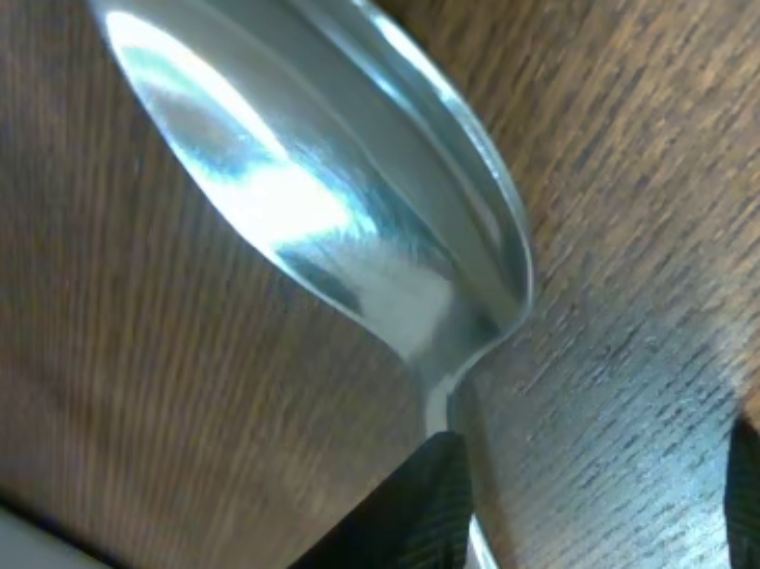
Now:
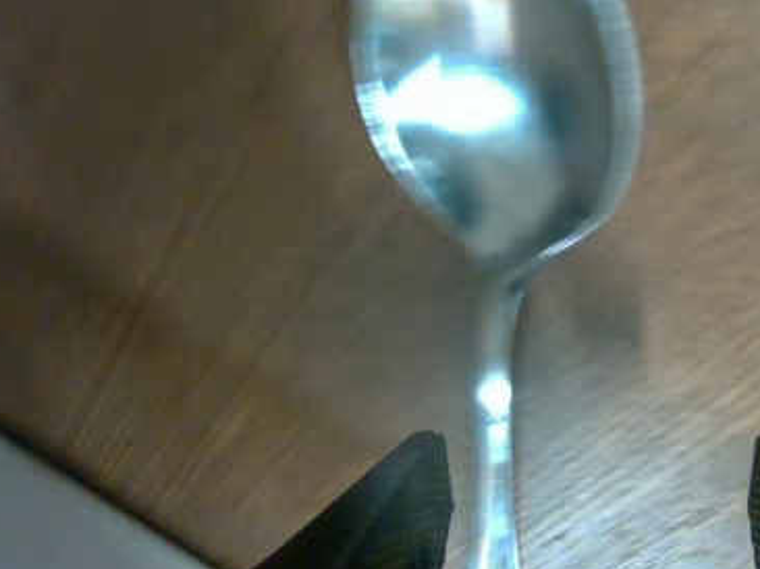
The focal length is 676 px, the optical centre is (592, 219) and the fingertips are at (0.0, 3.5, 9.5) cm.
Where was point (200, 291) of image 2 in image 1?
[154, 396]
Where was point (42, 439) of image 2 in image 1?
[48, 515]
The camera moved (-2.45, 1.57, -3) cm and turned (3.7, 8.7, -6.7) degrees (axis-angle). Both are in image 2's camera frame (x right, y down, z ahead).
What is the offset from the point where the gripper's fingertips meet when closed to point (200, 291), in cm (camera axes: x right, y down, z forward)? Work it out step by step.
Match in image 1: (154, 396)
Lens distortion: small
With the camera's turn undone = (154, 396) rotated by (-3.7, -8.7, 6.7) degrees = (-43, 402)
Disparity in x = -43 - 200 = -243 px
Pixels from centre = -43 - 592 = -635 px
Depth = (focal length * move right - pixels from centre * move ahead) / disparity = (676 * (-2.45) - (-635) * (-3)) / (-243) = (-1656.2 - 1905) / (-243) = -3561.2 / (-243) = 14.7 cm
Right of the camera = (x - centre x) * depth / focal length = (200 - 592) * 14.7 / 676 = -8.5 cm
Down from the camera = (y - centre y) * depth / focal length = (291 - 219) * 14.7 / 676 = 1.6 cm
From the fingertips = (right, down, depth) - fingertips = (-8.5, 1.6, 14.7) - (0.0, 3.5, 9.5) = (-8.5, -1.9, 5.2) cm
Between the fingers? no
